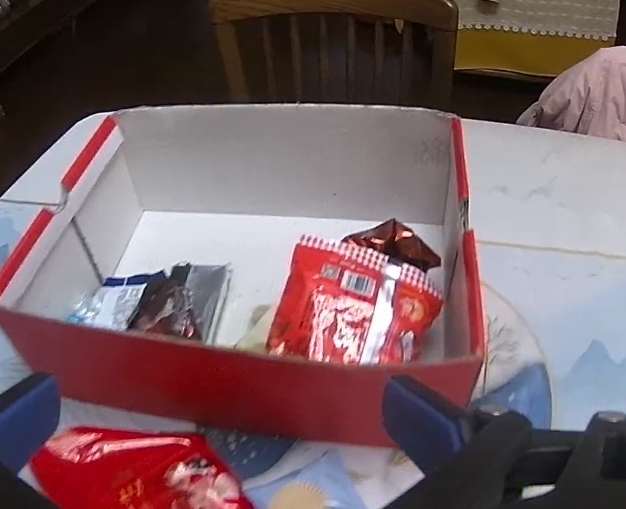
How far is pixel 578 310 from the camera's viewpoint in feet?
1.293

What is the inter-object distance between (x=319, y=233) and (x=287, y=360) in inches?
8.84

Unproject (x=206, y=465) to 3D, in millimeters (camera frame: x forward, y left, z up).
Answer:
(290, 58, -121)

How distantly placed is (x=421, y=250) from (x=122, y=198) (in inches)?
10.29

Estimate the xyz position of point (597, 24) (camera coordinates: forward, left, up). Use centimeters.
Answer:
(165.5, -106.7, 81.3)

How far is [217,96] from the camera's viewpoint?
2.184 m

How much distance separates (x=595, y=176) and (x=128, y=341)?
1.563 ft

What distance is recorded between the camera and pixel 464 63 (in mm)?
1915

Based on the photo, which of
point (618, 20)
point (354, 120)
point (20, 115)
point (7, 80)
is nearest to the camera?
point (354, 120)

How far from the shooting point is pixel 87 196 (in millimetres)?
388

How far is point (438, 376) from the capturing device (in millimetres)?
251

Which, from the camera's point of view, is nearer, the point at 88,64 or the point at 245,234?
the point at 245,234

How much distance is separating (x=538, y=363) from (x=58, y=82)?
8.859 ft

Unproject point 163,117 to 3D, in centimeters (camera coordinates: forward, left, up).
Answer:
(42.6, 12.1, 11.3)

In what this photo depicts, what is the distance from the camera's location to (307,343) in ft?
1.020

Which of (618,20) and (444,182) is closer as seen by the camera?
(444,182)

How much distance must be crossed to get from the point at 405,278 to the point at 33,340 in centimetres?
23.5

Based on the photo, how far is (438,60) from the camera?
91.4cm

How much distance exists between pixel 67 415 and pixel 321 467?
18.6 cm

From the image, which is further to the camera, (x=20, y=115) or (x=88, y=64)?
(x=88, y=64)

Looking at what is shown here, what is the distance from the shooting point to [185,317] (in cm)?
35.3

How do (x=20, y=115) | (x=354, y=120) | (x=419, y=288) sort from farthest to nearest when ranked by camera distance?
(x=20, y=115), (x=354, y=120), (x=419, y=288)

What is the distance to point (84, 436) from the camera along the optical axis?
29.0 cm
